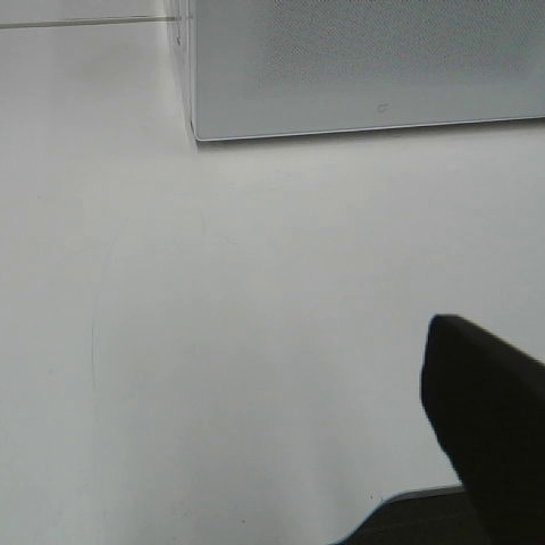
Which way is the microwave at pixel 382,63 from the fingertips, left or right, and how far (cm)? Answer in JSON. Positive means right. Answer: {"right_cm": 15.9}
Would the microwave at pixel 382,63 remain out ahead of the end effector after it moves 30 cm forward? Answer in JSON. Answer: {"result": true}
